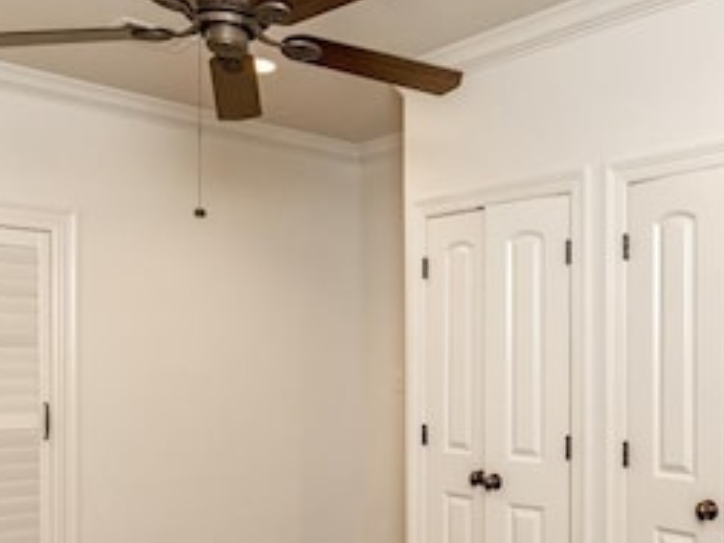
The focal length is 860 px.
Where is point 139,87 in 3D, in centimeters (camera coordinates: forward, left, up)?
(452, 103, 86)

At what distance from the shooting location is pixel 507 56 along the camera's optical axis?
11.5ft

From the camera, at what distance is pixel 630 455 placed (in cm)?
288

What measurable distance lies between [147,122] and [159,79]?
1.32 ft

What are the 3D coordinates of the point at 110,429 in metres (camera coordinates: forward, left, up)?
(4.45, 1.21, -0.80)

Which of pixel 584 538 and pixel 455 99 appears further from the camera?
pixel 455 99

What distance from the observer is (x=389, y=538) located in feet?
16.7

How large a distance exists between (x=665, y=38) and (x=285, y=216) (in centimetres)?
272

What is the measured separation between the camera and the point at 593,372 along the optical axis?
3024mm

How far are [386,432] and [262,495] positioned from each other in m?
0.82

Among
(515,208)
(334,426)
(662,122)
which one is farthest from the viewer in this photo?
(334,426)

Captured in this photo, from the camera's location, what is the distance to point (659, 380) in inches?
110

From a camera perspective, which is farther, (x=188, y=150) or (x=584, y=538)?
(x=188, y=150)

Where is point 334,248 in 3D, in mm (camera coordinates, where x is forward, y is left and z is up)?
(5357, 132, 119)

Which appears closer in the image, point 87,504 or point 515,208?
point 515,208

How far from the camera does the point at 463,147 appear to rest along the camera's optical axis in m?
3.68

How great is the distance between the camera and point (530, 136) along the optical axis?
3.38m

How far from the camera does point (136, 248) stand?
4.62 meters

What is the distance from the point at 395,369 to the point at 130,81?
2.08 metres

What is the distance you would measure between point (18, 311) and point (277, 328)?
136 cm

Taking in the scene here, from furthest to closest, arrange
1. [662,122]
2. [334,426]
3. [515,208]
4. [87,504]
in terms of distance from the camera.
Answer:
[334,426]
[87,504]
[515,208]
[662,122]

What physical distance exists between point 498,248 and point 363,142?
2.12 metres

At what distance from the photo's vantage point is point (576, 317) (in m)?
3.11
